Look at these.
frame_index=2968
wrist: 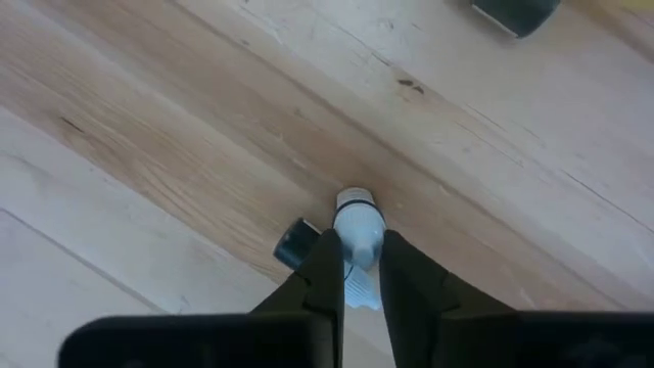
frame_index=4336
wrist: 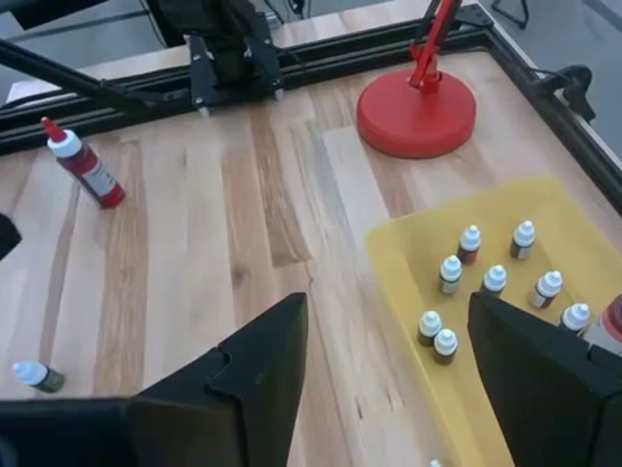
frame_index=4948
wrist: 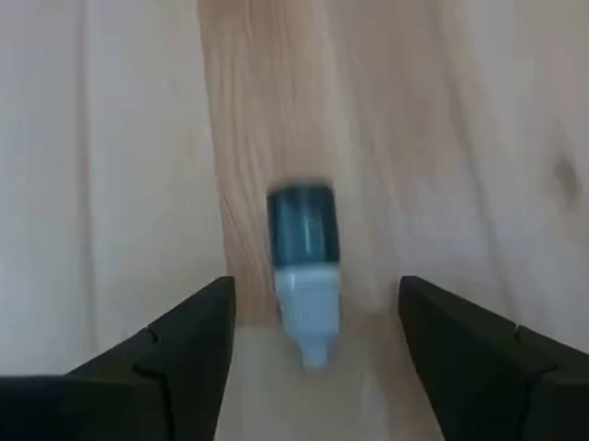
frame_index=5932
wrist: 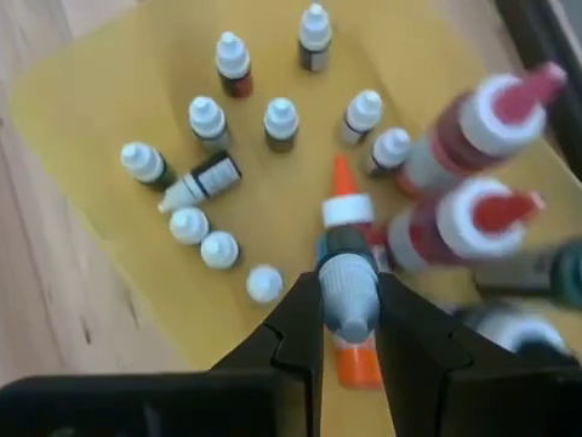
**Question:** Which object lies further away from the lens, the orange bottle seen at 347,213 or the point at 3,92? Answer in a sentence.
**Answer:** The more distant is the point at 3,92.

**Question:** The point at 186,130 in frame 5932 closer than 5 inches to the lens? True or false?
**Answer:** False.

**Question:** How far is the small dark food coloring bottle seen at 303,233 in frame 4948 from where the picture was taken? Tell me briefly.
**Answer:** Roughly 4.1 inches.

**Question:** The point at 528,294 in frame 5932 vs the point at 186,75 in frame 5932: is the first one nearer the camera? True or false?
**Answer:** True.

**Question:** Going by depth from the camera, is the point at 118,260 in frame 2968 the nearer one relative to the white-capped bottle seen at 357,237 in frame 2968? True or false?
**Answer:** False.

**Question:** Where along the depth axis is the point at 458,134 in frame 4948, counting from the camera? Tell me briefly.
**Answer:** Close to 4.8 inches.

